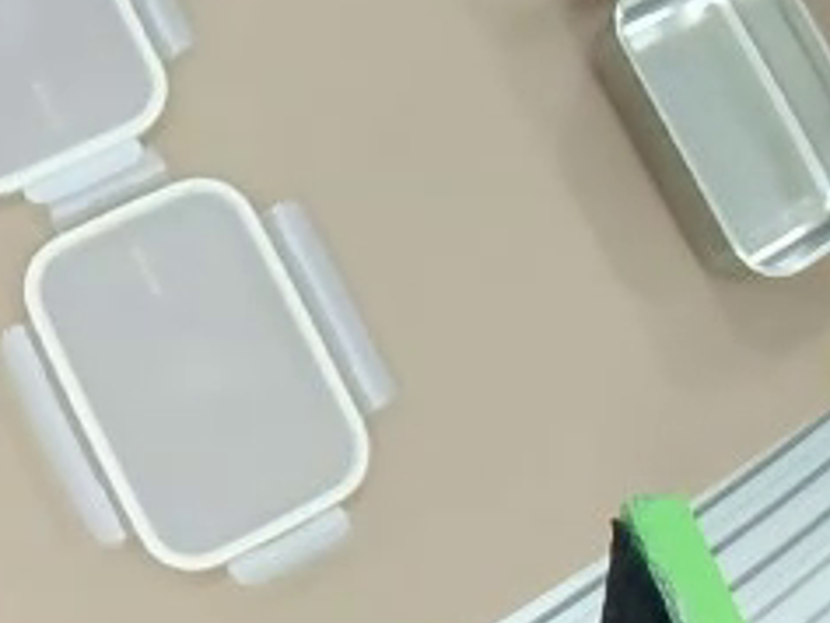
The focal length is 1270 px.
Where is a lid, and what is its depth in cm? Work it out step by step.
Location: (211, 407)
Edges: (112, 213), (277, 534)
Apparent span = √((277 − 112)² + (534 − 213)²) = 361 px
Real span ≈ 18.8 cm
Depth = focal length × real span / apparent span = 1270 × 18.8 / 361 = 66.1 cm
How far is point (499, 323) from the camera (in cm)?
68.4
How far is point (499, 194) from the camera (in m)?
0.70
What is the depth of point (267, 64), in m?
0.70
